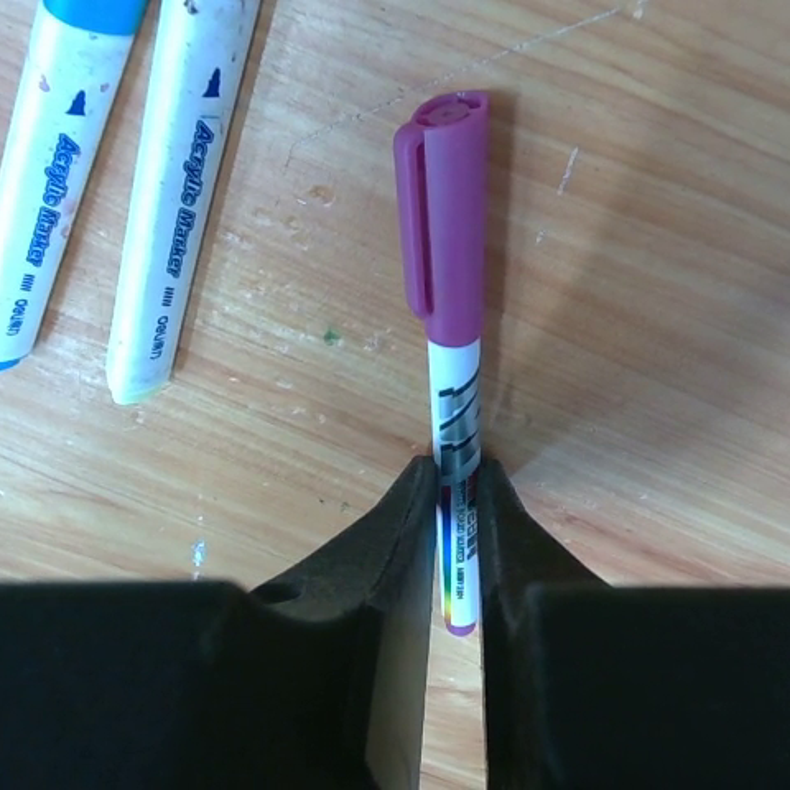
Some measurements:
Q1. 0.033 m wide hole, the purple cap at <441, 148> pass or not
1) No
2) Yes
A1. 2

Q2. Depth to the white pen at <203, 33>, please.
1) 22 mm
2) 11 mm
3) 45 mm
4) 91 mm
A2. 4

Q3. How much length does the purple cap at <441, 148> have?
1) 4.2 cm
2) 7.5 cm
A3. 1

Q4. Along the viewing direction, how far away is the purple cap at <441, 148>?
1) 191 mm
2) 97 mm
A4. 2

